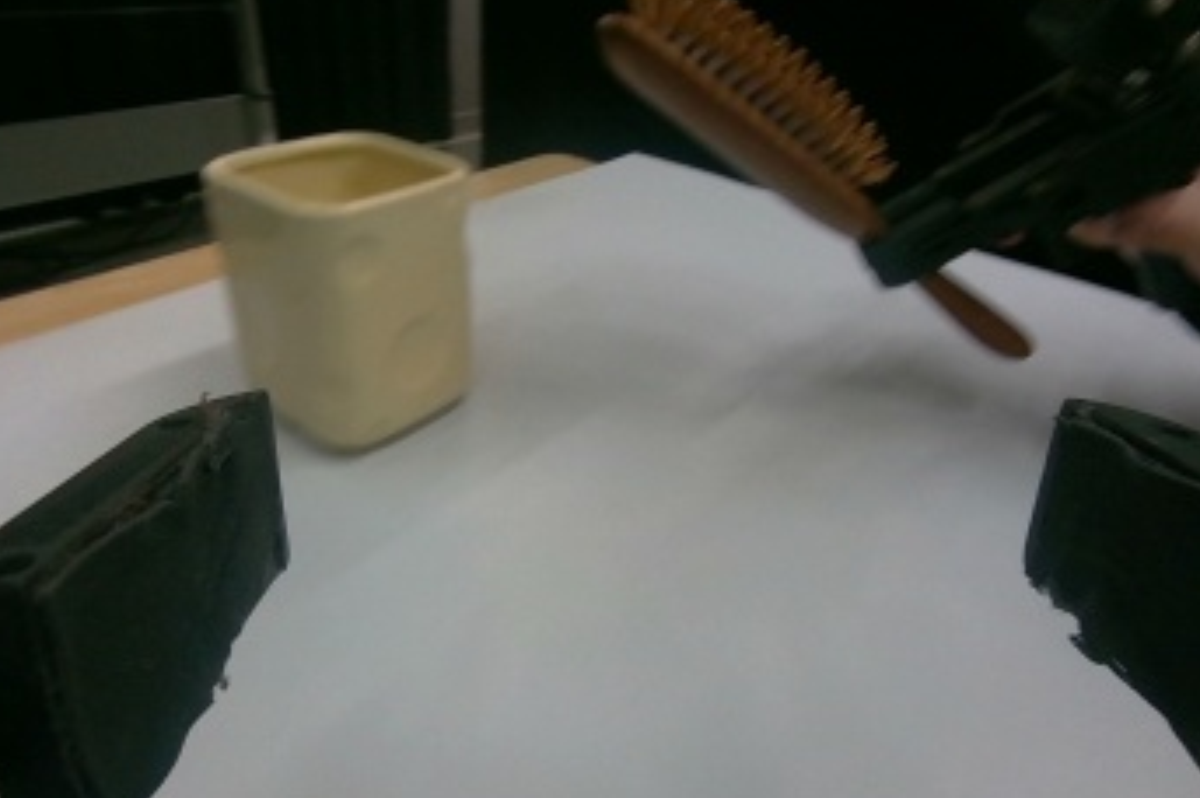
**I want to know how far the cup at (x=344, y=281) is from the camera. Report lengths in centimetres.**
~27.5cm

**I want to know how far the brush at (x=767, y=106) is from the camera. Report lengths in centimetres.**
~29.3cm

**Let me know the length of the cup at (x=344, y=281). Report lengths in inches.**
~5.5in

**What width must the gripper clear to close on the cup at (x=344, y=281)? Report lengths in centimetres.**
~9.6cm

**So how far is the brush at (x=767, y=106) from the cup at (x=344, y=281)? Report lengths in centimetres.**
~17.4cm

